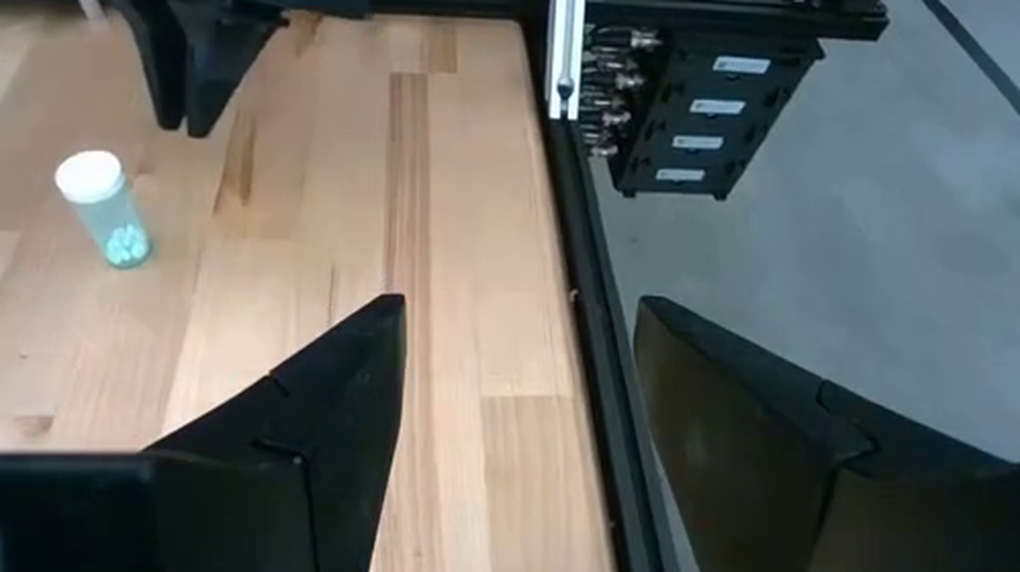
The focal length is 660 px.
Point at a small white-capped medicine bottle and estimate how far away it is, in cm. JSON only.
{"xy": [88, 176], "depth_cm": 29.4}
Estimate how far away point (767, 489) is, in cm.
6.6
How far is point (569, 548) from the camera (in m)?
0.274
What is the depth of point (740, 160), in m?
0.618
